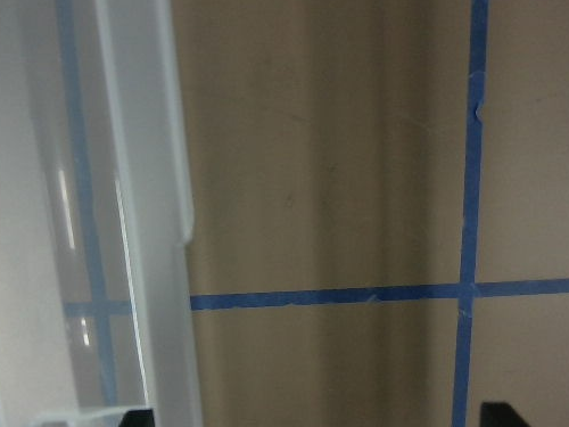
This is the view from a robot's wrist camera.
The distance from the camera to point (480, 185) is 33.3 cm.
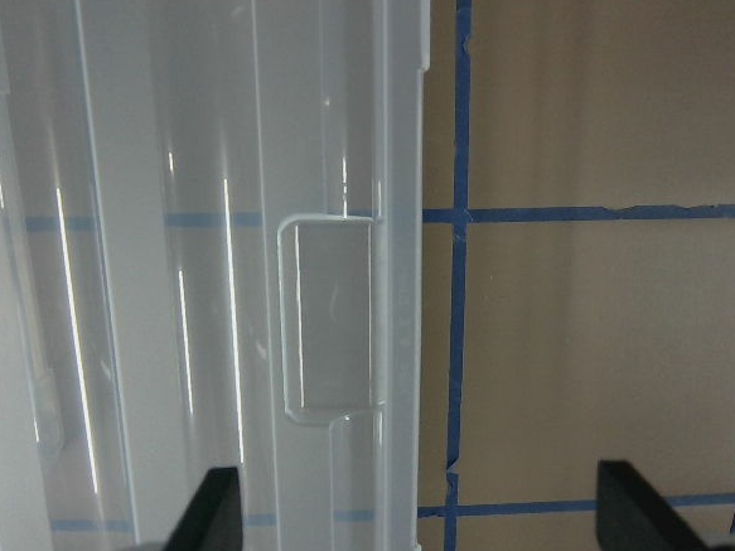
The distance from the camera to point (175, 112) is 38.8 cm.
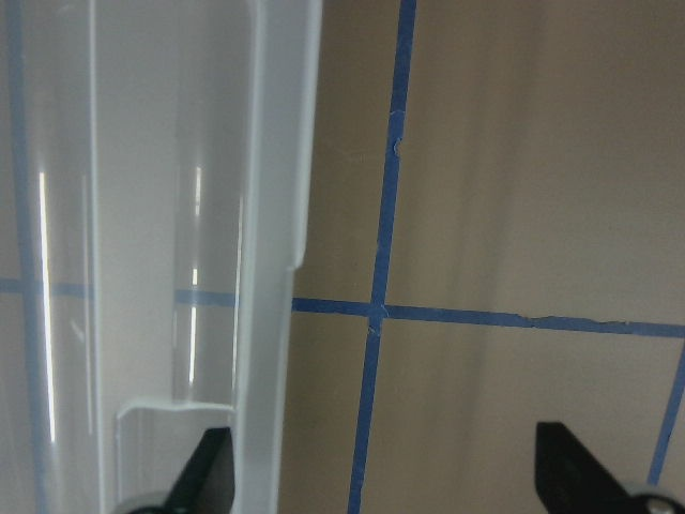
The distance from the camera to point (317, 149) is 32.5 cm.
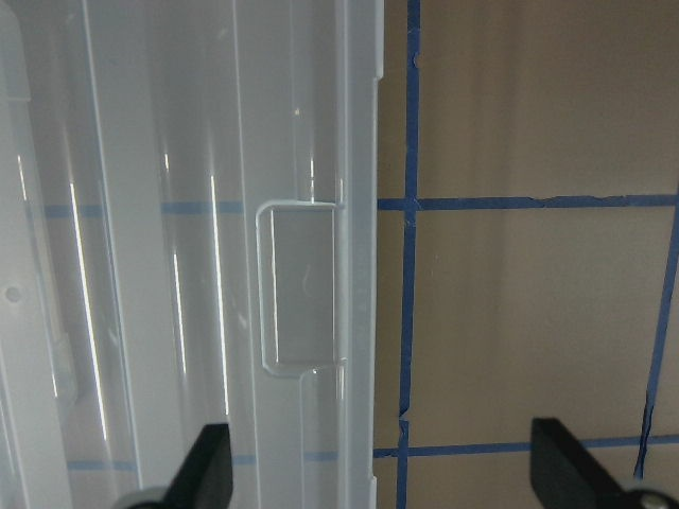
The distance from the camera to point (110, 311) is 42.3 cm.
